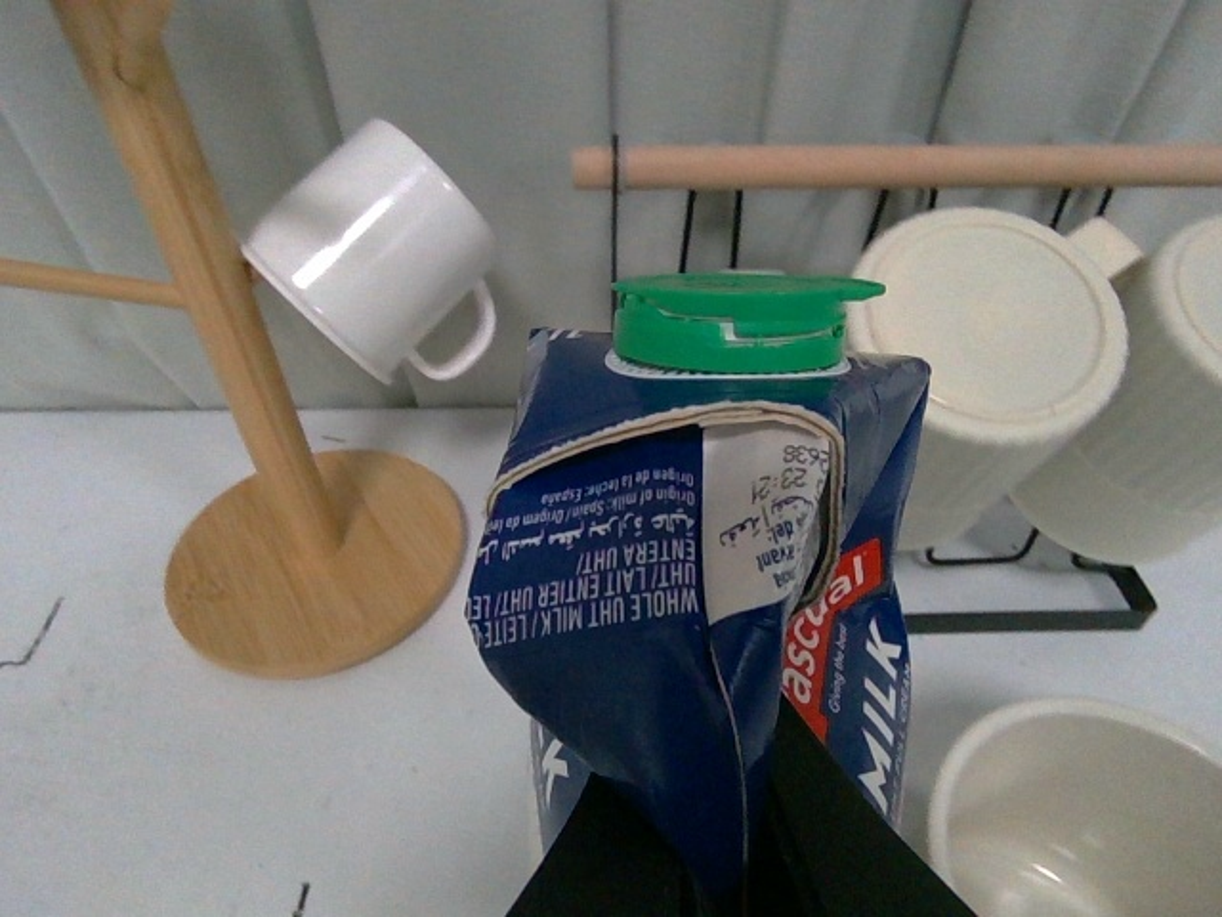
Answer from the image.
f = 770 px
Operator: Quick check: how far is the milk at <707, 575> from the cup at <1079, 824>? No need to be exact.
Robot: It's about 23 centimetres.
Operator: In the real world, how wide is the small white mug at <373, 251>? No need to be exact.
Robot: 9 centimetres
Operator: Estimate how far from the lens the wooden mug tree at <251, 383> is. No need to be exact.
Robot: Maybe 27 centimetres.
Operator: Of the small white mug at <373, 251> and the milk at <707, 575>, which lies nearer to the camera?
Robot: The milk is closest.
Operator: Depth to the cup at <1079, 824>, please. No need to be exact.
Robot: Around 23 centimetres.
